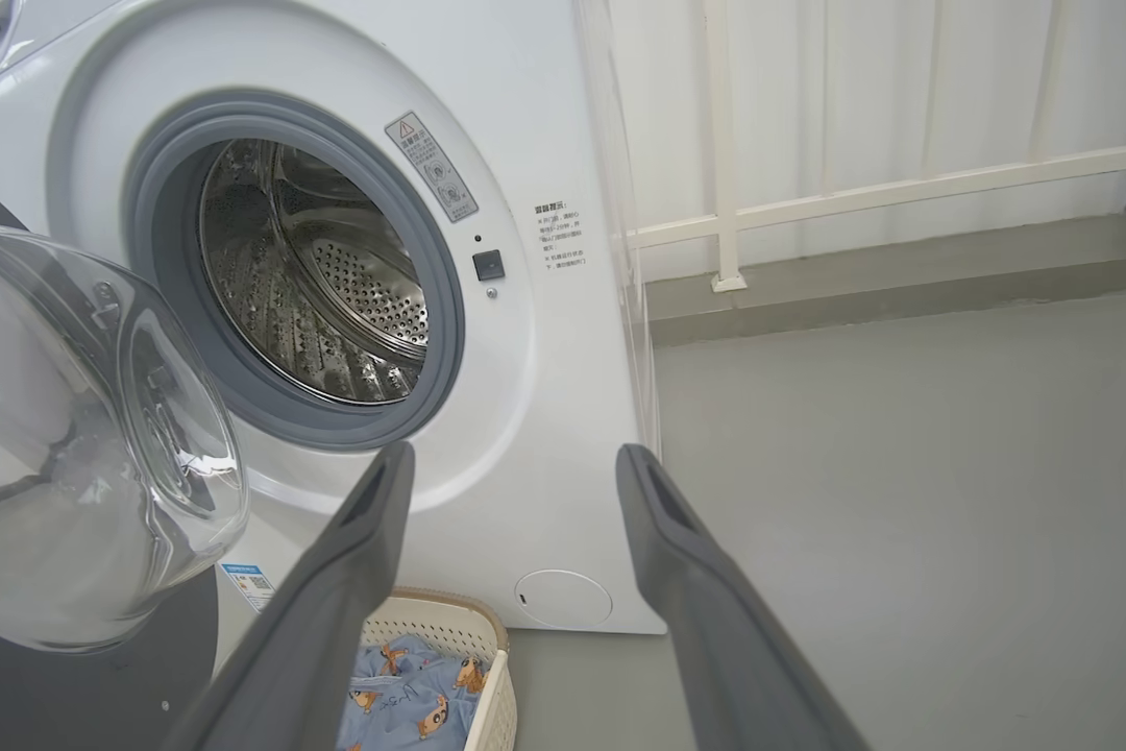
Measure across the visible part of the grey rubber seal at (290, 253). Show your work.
Actual span ≈ 32.4 cm
Edge pixels: (186, 104), (414, 430)
Span in the image = √((414 - 186)² + (430 - 104)²) = 398 px
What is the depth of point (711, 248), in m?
1.100
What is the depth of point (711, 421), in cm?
87.9
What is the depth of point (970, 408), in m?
0.739
